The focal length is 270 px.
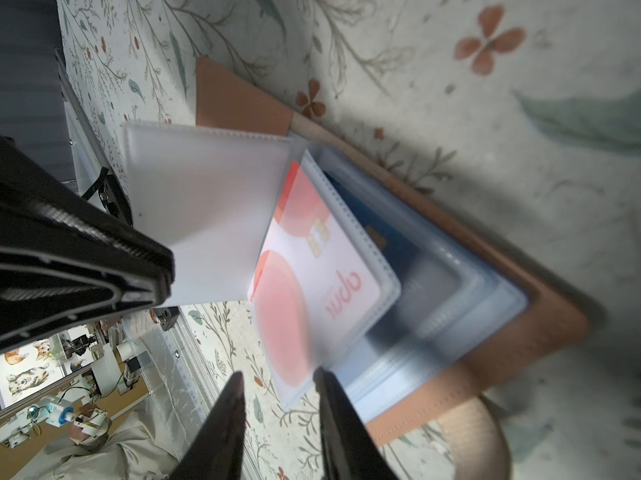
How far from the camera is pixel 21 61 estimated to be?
0.322 meters

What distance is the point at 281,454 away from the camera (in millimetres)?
213

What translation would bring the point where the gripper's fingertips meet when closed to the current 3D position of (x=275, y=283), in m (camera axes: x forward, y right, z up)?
(0.021, -0.008, 0.031)

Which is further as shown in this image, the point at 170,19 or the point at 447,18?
the point at 170,19

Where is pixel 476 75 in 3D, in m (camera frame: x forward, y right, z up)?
(0.071, 0.037, 0.038)

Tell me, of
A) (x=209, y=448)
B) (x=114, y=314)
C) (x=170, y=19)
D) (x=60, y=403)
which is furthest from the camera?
(x=60, y=403)

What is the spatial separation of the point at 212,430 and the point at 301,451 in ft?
0.507

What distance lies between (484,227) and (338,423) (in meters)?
0.062

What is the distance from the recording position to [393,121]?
0.086 meters

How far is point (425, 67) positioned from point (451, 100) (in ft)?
0.037

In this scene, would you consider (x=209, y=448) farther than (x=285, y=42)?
No

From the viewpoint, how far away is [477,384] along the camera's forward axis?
9.0cm

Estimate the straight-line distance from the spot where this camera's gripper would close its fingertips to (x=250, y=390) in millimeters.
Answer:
147

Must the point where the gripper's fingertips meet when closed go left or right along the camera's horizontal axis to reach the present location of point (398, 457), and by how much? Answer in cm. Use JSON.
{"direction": "right", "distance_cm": 4.6}

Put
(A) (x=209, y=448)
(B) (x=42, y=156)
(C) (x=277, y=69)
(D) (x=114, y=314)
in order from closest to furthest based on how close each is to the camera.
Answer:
1. (A) (x=209, y=448)
2. (D) (x=114, y=314)
3. (C) (x=277, y=69)
4. (B) (x=42, y=156)

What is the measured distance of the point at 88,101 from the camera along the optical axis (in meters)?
0.295

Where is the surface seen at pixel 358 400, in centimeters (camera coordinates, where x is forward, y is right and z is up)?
(11.3, 1.4, -6.1)

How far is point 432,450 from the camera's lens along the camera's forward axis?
11.5cm

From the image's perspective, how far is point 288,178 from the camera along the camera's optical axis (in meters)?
0.103

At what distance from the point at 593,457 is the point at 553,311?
40mm

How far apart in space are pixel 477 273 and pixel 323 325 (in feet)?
0.152

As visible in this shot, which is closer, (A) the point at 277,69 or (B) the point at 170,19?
(A) the point at 277,69

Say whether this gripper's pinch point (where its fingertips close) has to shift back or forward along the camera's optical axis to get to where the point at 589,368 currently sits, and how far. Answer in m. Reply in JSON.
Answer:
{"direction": "back", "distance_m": 0.019}

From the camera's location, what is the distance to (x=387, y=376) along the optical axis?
0.337 ft

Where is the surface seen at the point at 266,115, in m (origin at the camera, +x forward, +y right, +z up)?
(0.117, -0.025, 0.052)

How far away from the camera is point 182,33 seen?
13.9 centimetres

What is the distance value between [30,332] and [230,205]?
0.080m
